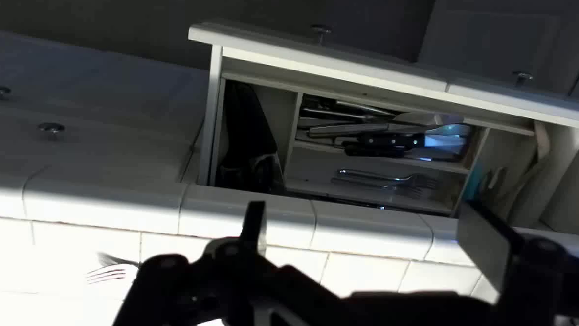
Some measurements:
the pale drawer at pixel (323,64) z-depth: 440 mm
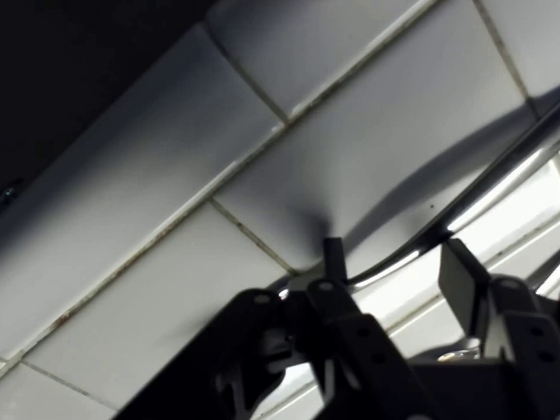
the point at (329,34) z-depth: 134 mm
